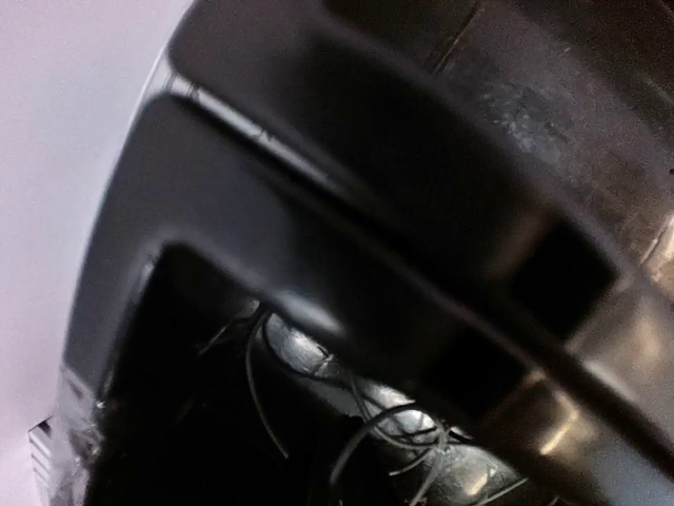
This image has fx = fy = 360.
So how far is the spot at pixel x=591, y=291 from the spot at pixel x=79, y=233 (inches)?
9.5 in
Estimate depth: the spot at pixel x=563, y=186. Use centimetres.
8.6 cm
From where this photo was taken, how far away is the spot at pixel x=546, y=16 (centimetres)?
7.7 cm
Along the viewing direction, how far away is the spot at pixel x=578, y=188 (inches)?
3.3 in
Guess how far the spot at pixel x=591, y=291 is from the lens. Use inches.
3.5 in
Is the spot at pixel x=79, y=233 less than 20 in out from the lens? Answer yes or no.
yes
